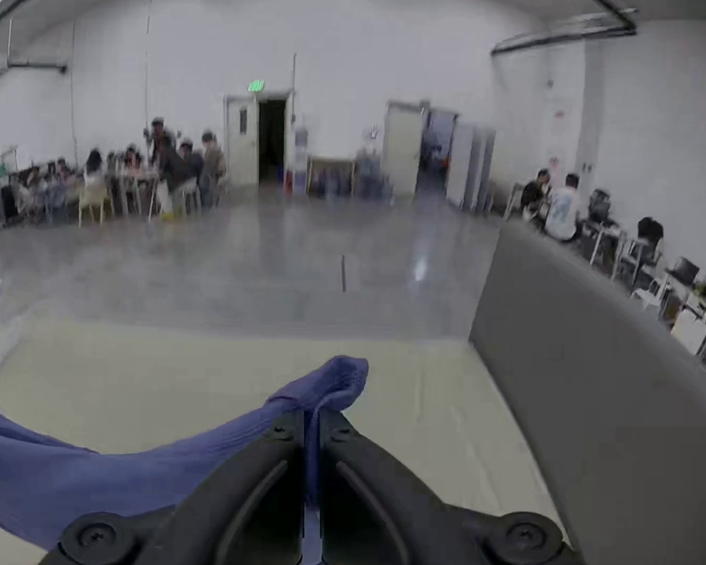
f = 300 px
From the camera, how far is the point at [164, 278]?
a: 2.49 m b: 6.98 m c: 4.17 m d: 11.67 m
a: 2.49 m
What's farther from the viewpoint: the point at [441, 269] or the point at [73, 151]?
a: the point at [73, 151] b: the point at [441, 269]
a: the point at [73, 151]
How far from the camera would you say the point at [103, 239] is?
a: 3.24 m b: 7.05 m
a: 3.24 m
